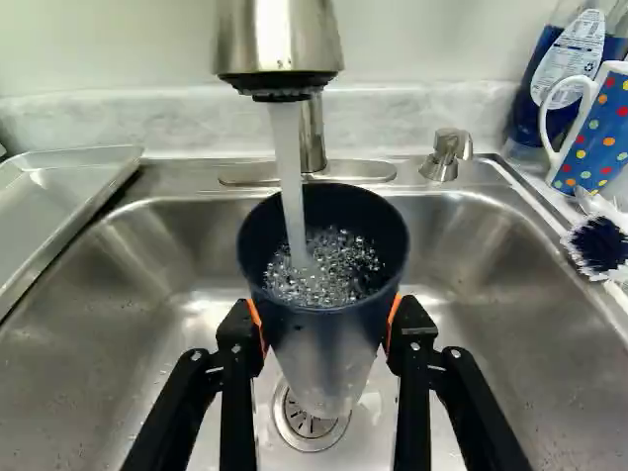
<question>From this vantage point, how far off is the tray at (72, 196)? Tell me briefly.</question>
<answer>That's 12.3in.</answer>
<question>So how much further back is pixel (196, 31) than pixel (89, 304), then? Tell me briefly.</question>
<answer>Close to 1.8in.</answer>
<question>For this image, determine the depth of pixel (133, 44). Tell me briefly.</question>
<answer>Looks like 13.4in.</answer>
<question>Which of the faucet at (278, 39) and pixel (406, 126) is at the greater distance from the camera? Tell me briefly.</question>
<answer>It would be pixel (406, 126).</answer>
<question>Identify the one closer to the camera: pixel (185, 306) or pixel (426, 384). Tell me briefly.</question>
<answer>I'd say pixel (426, 384).</answer>
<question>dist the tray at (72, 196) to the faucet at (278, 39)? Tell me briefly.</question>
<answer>Roughly 14.9in in a straight line.</answer>
